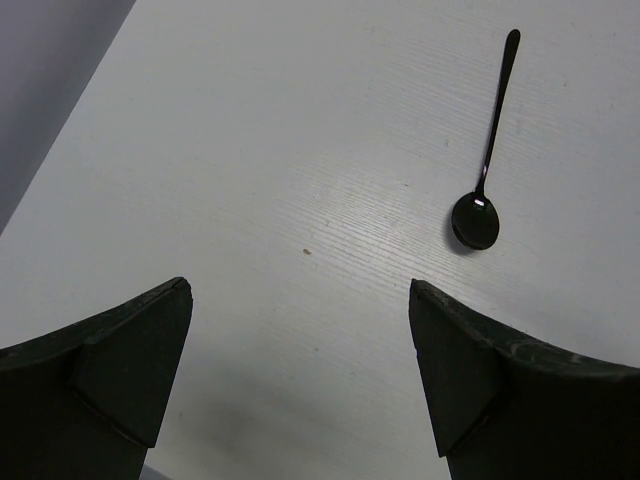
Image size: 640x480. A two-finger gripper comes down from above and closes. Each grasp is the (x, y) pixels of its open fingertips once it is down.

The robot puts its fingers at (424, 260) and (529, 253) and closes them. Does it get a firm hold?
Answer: No

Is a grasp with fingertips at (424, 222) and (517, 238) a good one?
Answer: Yes

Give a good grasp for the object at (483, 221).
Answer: [[436, 219], [508, 224]]

